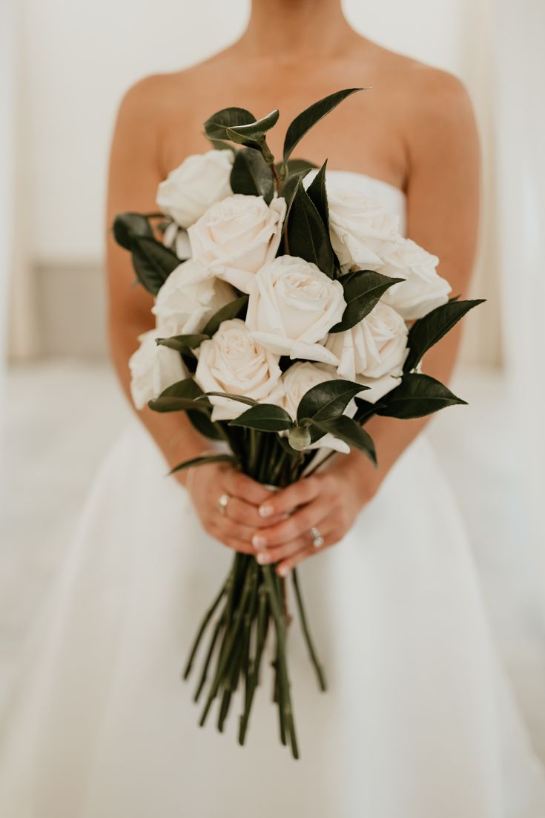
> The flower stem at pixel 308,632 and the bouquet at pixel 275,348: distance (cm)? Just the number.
33.0
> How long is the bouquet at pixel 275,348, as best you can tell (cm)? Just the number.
51.7
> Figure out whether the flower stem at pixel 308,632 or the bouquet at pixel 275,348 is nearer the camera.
bouquet
